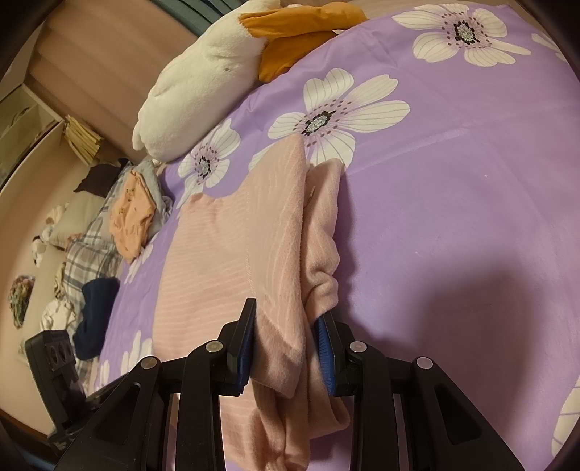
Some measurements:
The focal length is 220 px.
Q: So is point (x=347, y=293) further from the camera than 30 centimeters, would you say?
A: no
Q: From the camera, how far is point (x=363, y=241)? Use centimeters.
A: around 13.7 centimeters
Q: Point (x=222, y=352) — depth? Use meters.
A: around 0.074 meters
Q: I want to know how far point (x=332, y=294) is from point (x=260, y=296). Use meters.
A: around 0.036 meters
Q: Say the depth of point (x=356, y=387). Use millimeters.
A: around 63 millimeters
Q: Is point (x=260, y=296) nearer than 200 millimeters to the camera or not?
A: yes
